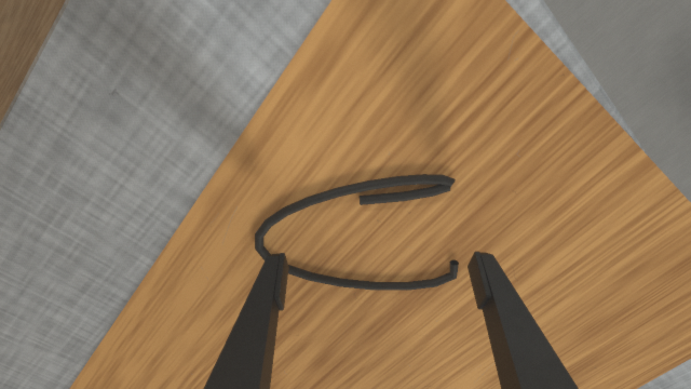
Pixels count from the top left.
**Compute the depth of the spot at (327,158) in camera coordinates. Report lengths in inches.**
Looks like 6 inches.

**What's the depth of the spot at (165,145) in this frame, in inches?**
About 6 inches from the camera.

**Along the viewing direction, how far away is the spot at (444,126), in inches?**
Roughly 6 inches from the viewpoint.

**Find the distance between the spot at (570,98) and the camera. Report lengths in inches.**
Roughly 5 inches from the viewpoint.

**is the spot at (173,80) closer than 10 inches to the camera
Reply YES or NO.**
YES

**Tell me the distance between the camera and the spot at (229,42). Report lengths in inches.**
I'd estimate 5 inches.

